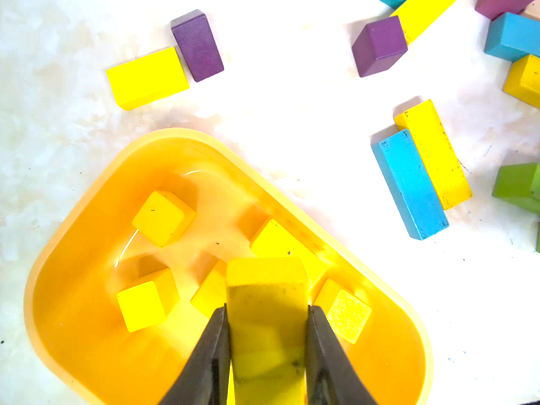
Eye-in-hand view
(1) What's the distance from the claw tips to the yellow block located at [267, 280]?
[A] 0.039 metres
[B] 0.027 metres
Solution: [B]
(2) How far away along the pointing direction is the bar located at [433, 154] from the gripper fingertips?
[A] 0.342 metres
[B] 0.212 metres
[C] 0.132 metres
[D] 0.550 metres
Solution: [C]
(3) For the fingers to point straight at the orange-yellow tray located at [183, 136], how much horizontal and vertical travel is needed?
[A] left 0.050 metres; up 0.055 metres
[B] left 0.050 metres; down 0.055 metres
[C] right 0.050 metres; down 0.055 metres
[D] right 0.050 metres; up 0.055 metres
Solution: [A]
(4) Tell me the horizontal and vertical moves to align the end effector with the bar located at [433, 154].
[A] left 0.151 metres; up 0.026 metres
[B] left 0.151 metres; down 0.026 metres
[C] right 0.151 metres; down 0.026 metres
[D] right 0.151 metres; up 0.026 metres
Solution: [D]
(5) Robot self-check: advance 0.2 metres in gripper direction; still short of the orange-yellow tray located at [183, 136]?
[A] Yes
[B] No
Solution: [B]
